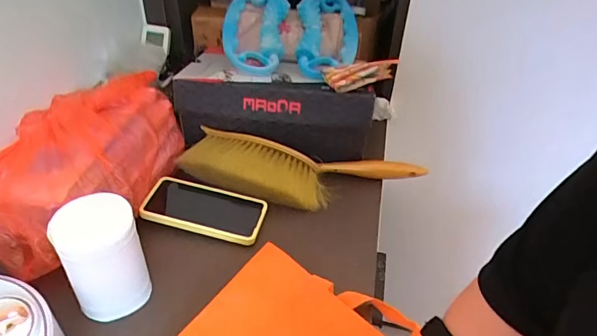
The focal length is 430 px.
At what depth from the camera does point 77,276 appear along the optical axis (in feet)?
1.449

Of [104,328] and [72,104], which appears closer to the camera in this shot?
[104,328]

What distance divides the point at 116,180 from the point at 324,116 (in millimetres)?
303

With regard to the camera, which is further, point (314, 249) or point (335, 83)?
point (314, 249)

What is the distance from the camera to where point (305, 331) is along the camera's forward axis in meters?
0.455

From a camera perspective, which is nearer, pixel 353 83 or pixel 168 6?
pixel 353 83

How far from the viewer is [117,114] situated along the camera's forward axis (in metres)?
0.598

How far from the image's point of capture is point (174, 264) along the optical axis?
0.562 m

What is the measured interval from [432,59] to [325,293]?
0.609 metres

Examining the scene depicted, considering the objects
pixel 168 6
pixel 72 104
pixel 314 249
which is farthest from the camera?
pixel 168 6

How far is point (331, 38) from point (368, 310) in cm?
49.6

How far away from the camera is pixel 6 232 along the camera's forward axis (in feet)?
1.630

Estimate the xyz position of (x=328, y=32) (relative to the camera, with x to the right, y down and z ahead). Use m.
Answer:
(0.056, -0.251, 0.786)

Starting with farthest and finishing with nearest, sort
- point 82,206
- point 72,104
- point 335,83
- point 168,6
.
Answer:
point 168,6 > point 335,83 > point 72,104 > point 82,206

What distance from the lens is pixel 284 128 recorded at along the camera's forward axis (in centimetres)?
67.8

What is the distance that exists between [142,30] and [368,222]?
556mm

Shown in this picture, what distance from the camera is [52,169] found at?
514 millimetres

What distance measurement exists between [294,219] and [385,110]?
329mm

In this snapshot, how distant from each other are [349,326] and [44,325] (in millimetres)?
300

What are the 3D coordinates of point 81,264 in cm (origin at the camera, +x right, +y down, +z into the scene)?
(-21.9, 9.7, 42.9)

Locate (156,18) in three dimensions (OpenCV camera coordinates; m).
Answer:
(-0.274, -0.288, 0.821)

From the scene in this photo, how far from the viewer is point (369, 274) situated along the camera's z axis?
0.740 m

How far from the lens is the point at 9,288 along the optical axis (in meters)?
0.406
